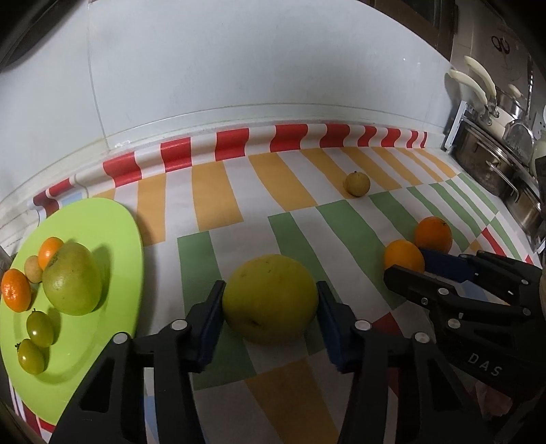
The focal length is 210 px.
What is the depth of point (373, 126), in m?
0.284
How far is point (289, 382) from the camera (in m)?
0.097
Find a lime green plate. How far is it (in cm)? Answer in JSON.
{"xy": [95, 222], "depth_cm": 14.8}
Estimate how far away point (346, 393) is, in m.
0.091
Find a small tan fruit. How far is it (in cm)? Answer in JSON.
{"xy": [357, 182], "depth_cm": 20.2}
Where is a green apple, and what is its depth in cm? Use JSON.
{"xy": [270, 301], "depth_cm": 8.8}
